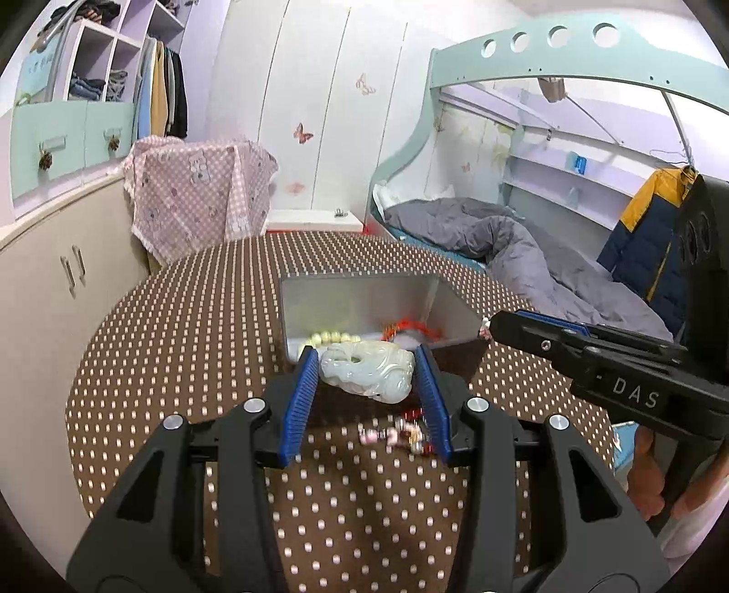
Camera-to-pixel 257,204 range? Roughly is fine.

1.3 m.

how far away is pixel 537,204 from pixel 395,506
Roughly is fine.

2.2 m.

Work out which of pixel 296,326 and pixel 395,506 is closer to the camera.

Pixel 395,506.

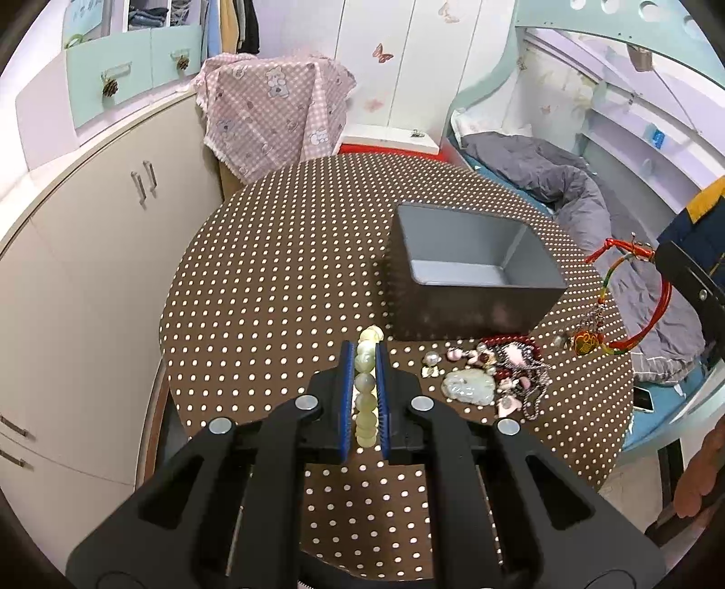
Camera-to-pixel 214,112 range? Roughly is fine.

0.8 m.

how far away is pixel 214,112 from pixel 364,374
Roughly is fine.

1.1 m.

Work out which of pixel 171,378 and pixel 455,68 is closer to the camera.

Pixel 171,378.

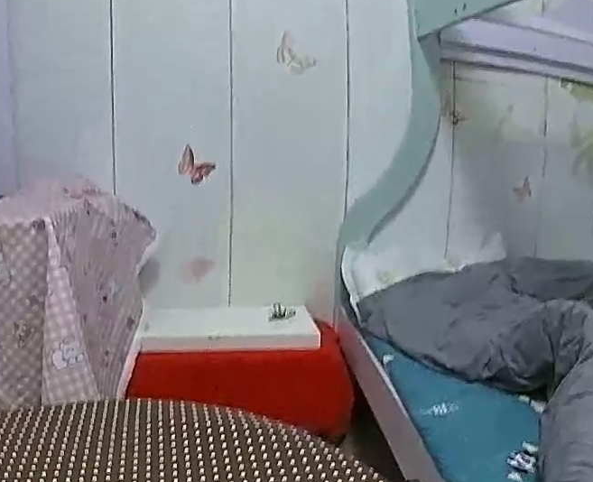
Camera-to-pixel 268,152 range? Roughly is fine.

1.9 m.

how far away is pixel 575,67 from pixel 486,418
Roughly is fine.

1.5 m.

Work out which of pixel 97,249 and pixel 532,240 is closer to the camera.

Pixel 97,249.

